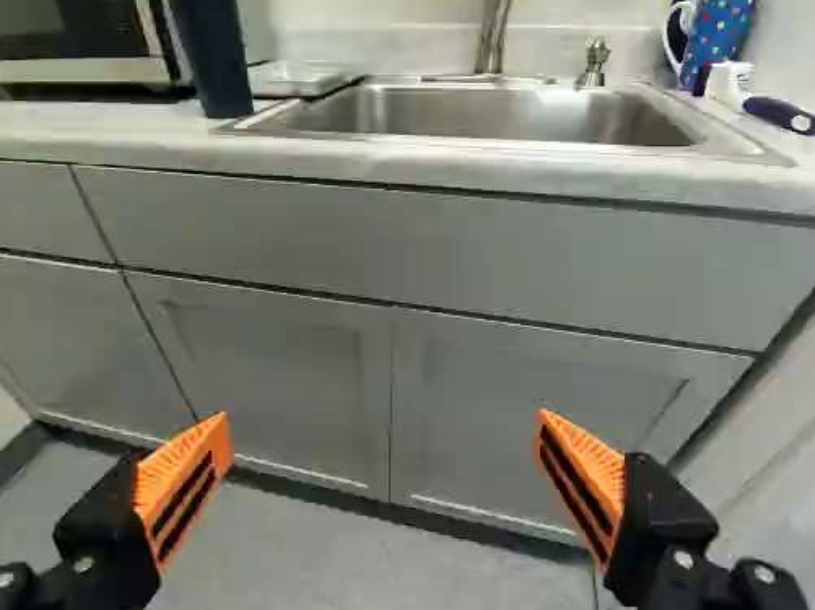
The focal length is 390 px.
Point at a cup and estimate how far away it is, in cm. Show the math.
Location: (207, 38)
Edge pixels: (179, 43), (242, 32)
Size in pixels = √((242 - 179)² + (43 - 32)²) = 64 px
True size ≈ 8.2 cm
Depth = focal length · true size / size in pixels = 390 · 8.2 / 64 = 50.0 cm
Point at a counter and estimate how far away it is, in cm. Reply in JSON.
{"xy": [23, 129], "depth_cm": 53.4}
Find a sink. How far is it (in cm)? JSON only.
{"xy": [479, 113], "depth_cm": 76.5}
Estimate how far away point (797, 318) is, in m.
0.427
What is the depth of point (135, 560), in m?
0.114
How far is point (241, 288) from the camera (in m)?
0.578
